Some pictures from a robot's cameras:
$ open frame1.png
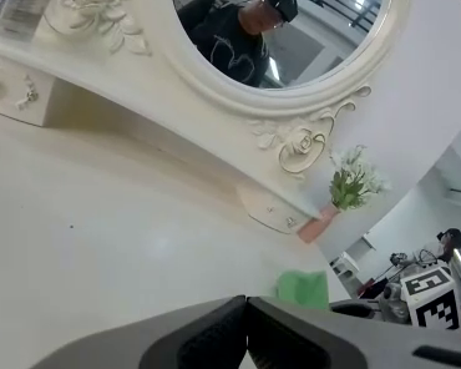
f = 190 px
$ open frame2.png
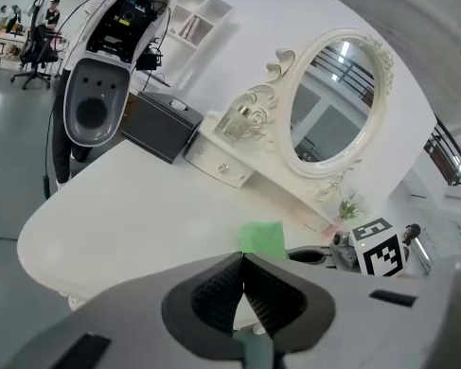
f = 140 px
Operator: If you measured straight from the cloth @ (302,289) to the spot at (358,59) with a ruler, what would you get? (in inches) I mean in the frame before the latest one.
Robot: 20.1 inches
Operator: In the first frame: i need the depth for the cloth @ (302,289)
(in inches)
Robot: 8.9 inches
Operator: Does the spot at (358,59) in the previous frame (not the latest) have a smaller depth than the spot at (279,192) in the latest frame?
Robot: yes
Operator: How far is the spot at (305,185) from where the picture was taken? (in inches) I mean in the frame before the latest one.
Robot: 20.4 inches
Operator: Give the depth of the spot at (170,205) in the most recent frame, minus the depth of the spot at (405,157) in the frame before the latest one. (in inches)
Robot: -13.4 inches
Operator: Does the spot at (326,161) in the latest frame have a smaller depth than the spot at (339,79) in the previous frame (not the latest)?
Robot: no
